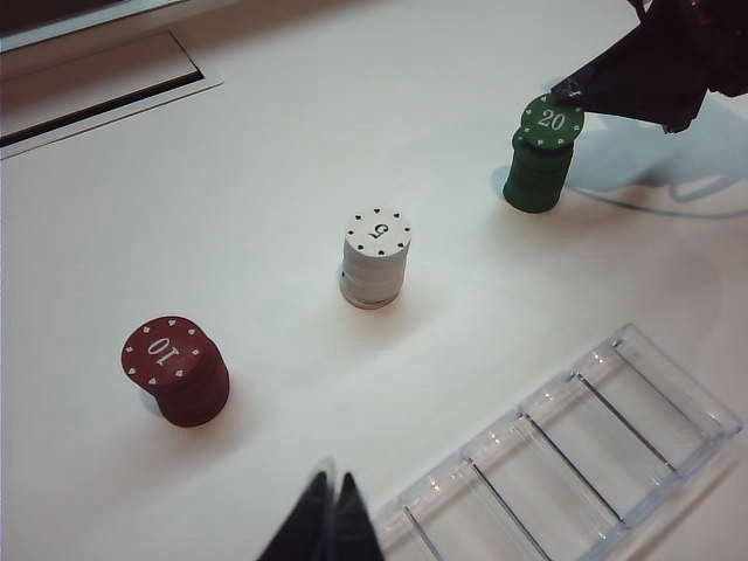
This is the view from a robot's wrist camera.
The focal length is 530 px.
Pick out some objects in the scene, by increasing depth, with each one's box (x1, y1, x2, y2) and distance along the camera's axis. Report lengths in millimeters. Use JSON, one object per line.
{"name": "red poker chip stack", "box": [122, 316, 229, 427], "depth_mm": 254}
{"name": "clear plastic tray", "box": [375, 325, 742, 561], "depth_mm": 278}
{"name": "white poker chip stack", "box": [339, 207, 411, 309], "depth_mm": 297}

